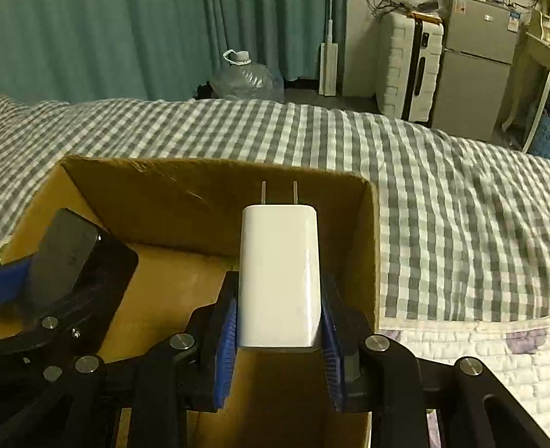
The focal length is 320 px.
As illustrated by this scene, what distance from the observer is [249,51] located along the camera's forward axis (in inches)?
75.68

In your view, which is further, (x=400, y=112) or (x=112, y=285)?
(x=400, y=112)

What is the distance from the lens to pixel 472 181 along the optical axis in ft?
0.978

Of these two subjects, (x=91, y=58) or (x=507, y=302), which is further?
(x=91, y=58)

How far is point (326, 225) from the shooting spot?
198 mm

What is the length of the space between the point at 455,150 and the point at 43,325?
0.409 metres

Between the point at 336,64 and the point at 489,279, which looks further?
the point at 336,64

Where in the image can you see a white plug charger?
[282, 275]

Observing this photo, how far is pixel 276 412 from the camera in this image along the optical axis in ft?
0.610

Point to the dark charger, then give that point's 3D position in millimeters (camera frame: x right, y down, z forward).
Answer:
[74, 260], at (-92, 18, 125)

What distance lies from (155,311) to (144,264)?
0.153ft

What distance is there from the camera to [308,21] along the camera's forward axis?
1.693 meters

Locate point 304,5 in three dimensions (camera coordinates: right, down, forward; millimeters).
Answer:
(180, -1343, 1626)

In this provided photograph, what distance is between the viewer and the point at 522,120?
1489 mm

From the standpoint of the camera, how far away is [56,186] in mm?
186

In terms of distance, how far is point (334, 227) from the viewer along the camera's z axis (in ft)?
0.651

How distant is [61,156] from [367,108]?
180.1cm

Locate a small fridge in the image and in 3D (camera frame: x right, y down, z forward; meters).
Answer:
[475, 78], at (1.038, -0.724, 1.267)

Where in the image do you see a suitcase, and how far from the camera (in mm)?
[408,65], 1313 mm

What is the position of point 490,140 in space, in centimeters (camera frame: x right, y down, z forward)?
(129.7, -47.5, 154.2)

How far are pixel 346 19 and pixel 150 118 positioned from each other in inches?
67.44

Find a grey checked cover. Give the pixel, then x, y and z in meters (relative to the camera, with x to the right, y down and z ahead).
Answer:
(459, 189), at (0.195, -0.033, 0.293)

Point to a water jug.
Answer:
(247, 78)
